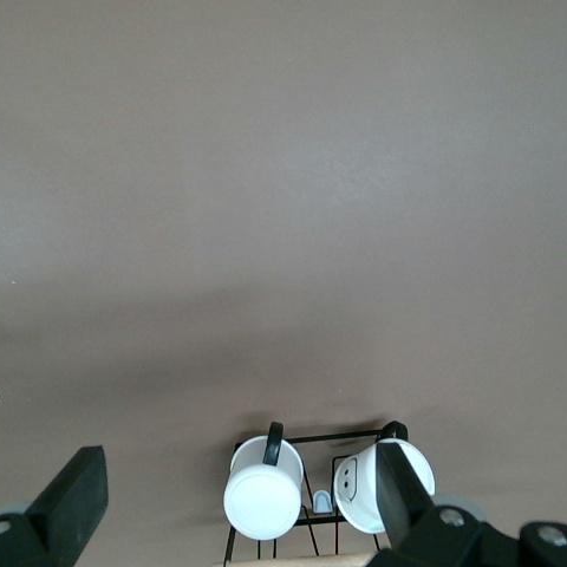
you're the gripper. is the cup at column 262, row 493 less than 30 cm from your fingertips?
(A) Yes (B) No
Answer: (B)
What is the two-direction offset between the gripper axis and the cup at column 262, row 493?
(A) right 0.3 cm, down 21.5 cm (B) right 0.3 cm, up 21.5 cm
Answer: (A)
